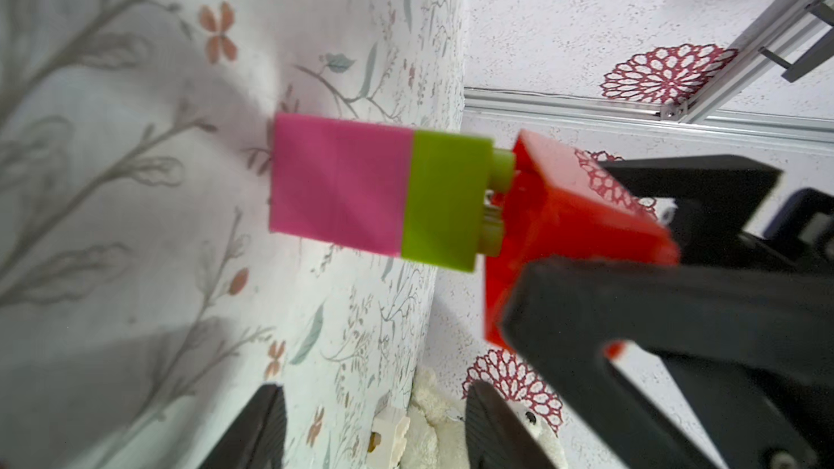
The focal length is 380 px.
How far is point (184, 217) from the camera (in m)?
0.072
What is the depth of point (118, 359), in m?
0.062
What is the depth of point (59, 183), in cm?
5.1
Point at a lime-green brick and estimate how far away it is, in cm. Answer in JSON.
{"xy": [452, 160], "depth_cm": 8.8}
